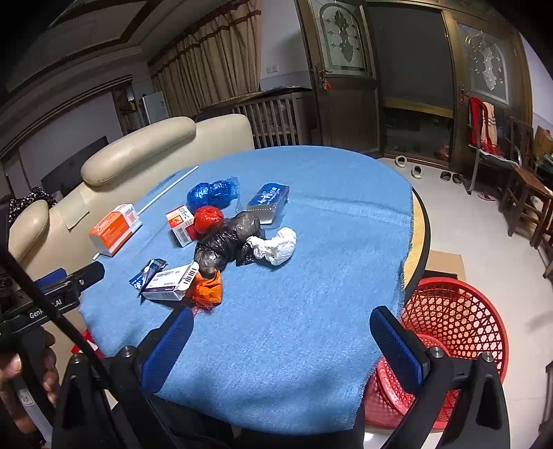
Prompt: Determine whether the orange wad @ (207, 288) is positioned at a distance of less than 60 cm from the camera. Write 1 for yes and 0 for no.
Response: 1

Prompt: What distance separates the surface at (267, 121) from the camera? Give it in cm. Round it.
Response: 209 cm.

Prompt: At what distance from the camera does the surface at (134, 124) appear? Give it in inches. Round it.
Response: 127 in.

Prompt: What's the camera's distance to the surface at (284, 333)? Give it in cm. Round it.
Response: 22 cm.

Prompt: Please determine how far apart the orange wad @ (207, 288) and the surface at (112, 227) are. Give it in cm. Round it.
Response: 36 cm.

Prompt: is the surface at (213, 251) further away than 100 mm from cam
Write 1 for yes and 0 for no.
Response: 1

